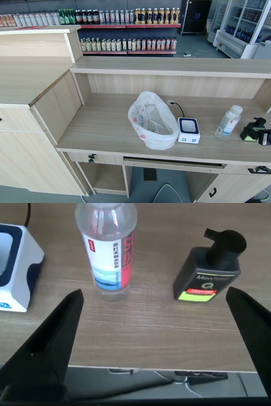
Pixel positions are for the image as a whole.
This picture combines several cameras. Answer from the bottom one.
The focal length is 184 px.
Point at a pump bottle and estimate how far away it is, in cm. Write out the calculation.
Location: (208, 268)
Opposite edges: (188, 255), (233, 280)
Apparent size = sqrt((233 - 188)^2 + (280 - 255)^2) = 51 px
Actual size: about 6.9 cm
Distance = focal length * actual size / apparent size = 184 * 6.9 / 51 = 24.9 cm
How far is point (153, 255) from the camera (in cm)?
36.4
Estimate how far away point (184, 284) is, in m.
0.273
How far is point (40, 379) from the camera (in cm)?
6.7
